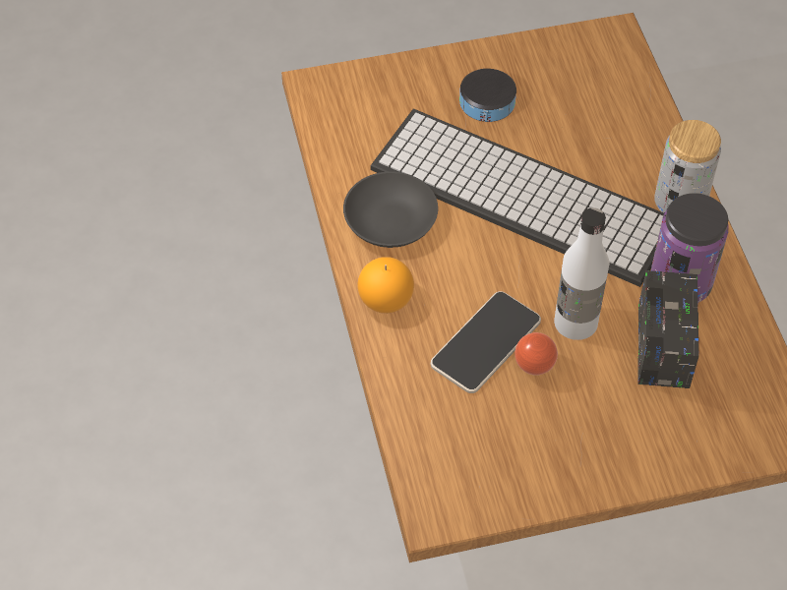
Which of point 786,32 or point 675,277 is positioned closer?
point 675,277

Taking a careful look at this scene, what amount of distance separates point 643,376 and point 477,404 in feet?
0.733

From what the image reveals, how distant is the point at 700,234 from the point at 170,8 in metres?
1.752

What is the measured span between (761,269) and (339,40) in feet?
3.400

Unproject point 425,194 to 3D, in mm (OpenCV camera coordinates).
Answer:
(46, -145, 2242)

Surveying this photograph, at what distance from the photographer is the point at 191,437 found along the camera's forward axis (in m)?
2.806

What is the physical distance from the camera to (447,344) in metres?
2.109

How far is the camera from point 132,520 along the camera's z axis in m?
2.708

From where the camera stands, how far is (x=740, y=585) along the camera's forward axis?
2637mm

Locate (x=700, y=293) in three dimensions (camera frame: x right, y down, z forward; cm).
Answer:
(42.1, -0.2, 213.6)

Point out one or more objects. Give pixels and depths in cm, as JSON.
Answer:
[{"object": "ball", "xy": [536, 353], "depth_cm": 204.8}, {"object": "phone", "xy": [485, 342], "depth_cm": 211.1}]

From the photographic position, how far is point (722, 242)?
2060mm

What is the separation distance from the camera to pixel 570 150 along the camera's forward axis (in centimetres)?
232.2

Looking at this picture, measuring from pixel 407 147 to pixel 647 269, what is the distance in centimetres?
40.1

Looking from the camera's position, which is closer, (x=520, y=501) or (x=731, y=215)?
(x=520, y=501)

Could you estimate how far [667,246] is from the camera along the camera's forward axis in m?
2.076

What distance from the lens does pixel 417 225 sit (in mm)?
2231

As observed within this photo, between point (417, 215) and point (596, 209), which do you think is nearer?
point (596, 209)
